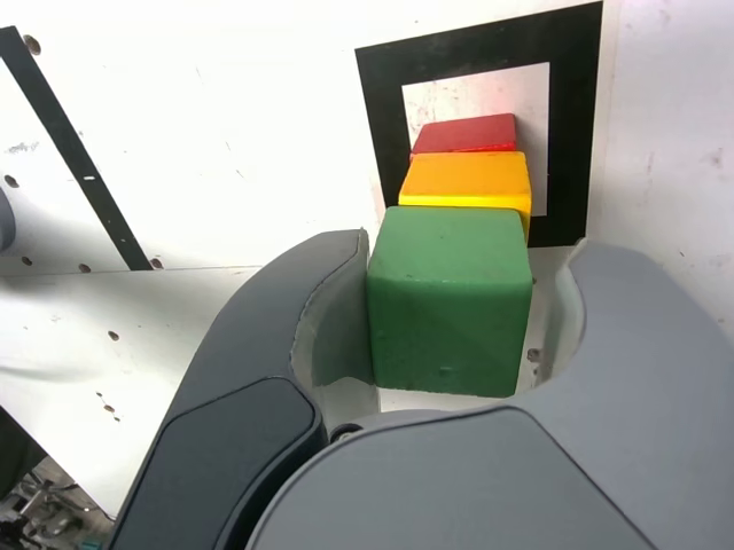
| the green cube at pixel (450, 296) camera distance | 0.109 meters. |
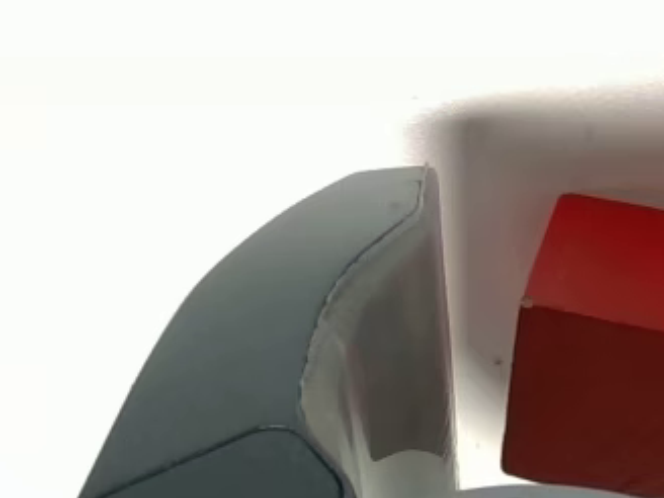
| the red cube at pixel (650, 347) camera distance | 0.119 meters. |
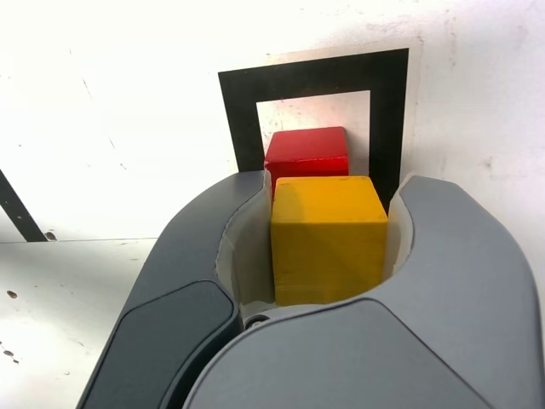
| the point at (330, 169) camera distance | 0.158 meters. |
